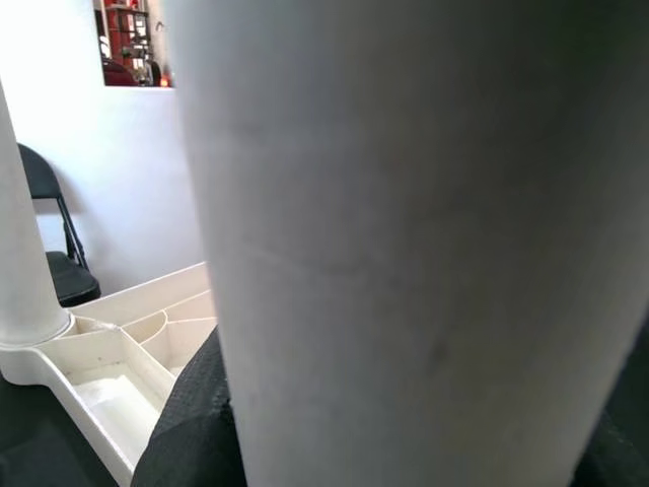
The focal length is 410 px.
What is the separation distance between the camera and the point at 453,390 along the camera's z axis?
53 millimetres

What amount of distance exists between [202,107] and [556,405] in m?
0.06

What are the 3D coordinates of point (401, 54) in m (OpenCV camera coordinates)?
(0.008, -0.019, 0.042)

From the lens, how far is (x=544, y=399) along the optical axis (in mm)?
55

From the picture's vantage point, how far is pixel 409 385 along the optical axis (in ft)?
0.18

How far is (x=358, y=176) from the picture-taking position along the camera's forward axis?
46mm

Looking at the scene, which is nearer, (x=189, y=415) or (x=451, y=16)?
(x=451, y=16)

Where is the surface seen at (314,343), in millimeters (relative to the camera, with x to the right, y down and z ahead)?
(-1, 14, 54)

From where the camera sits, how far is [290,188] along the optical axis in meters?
0.05

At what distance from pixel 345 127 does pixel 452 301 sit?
24 mm

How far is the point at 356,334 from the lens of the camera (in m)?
0.05

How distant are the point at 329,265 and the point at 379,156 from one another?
0.01 metres

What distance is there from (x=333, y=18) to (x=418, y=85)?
0.037 feet

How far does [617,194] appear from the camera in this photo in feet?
0.15

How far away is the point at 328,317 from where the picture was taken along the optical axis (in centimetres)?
5.3

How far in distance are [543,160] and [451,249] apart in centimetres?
1.3

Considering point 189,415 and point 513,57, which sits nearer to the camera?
point 513,57

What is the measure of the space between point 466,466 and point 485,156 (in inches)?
1.71

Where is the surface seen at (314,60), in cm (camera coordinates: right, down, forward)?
(-0.1, -1.9, 4.4)

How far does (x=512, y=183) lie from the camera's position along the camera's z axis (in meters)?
0.04
